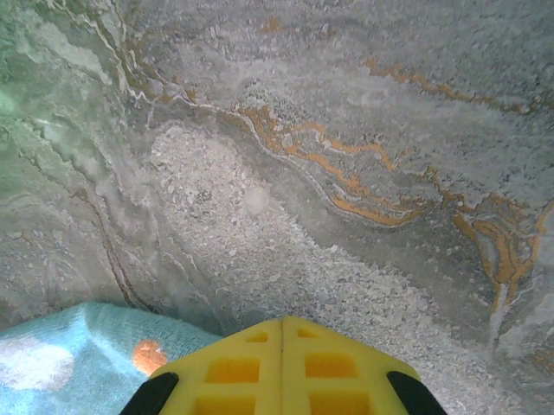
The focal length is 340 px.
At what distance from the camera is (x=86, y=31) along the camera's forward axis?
18.7 cm

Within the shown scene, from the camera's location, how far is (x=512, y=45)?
10.8 cm

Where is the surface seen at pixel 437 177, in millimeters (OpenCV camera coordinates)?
(56, -11, 119)

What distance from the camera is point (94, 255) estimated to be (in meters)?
0.191

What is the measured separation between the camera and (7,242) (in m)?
0.225

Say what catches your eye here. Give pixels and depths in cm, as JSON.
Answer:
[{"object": "spotted towel", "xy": [70, 364], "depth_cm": 18.9}]

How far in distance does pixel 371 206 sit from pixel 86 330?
162mm

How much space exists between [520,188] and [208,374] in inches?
4.31

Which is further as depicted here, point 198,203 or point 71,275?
point 71,275

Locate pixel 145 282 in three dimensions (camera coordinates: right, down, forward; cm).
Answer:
(-6.9, 3.9, 17.6)

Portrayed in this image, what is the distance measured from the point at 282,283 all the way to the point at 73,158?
0.476 ft

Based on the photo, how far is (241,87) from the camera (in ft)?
0.489

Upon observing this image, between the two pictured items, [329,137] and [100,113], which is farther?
[100,113]

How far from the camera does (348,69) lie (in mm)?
130

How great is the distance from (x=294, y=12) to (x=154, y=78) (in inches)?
3.03

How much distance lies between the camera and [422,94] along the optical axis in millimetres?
120

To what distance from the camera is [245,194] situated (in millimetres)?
150
